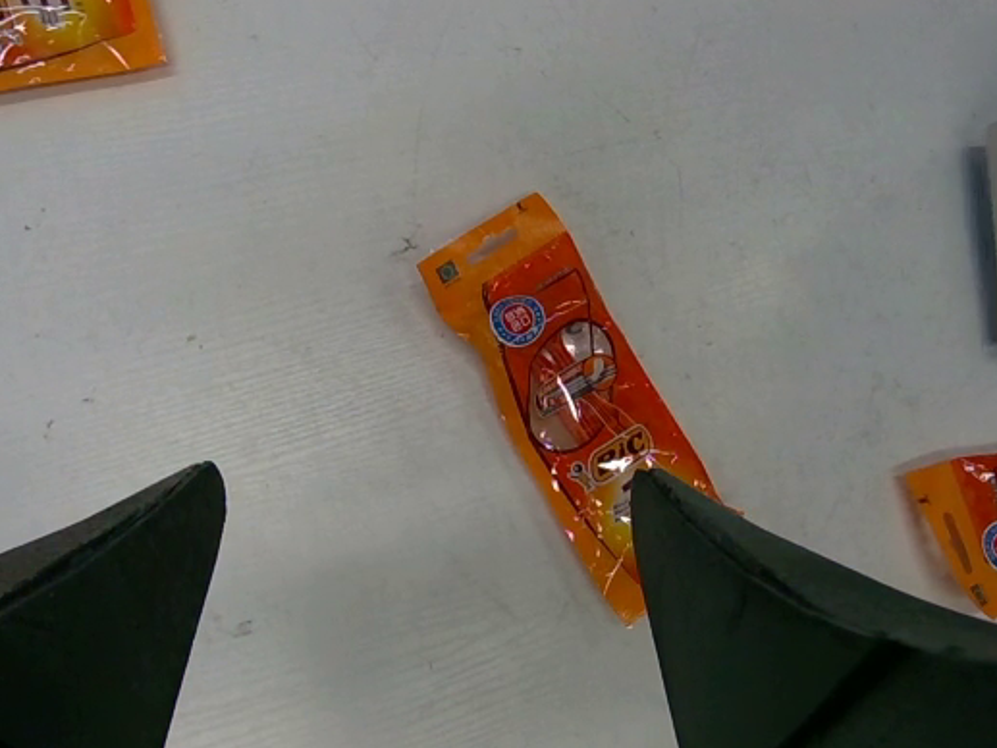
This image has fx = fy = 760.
How far away along the pointing direction is the orange packet at (585, 417) from the gripper fingertips in cm? Still 12.6 centimetres.
I need to center on the orange packet at (585, 417). Shift left or right? The orange packet at (585, 417)? right.
